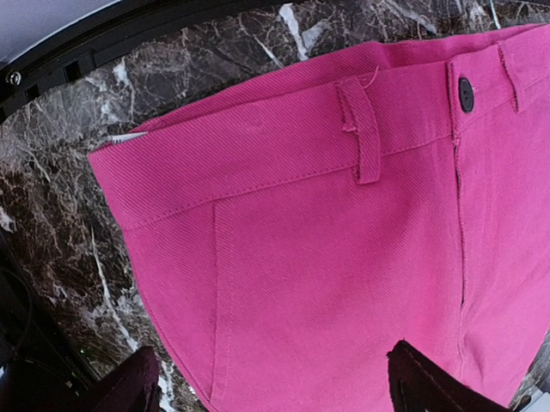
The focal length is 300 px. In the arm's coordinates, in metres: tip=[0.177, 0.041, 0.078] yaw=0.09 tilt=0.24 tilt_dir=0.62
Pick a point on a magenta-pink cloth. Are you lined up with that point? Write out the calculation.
Magenta-pink cloth: pixel (320, 214)
Where the gripper would land: (248, 276)
Gap right in the picture ≈ 0.037 m
Gap up in the picture ≈ 0.032 m
Picture right, in the arm's axes = (cos(yaw), sin(yaw)) = (cos(0.09), sin(0.09)) = (0.996, 0.090)
Picture up, in the arm's axes = (-sin(yaw), cos(yaw)) = (-0.090, 0.996)
Move = gap right · picture right + gap up · picture up = 0.037 · (0.996, 0.090) + 0.032 · (-0.090, 0.996) = (0.034, 0.035) m
Goal = tip + move = (0.177, 0.041) + (0.034, 0.035) = (0.211, 0.076) m
Length of the move = √(0.034² + 0.035²) = 0.049 m
Lined up (within 0.02 m)? 0.049 ≥ 0.02, so no
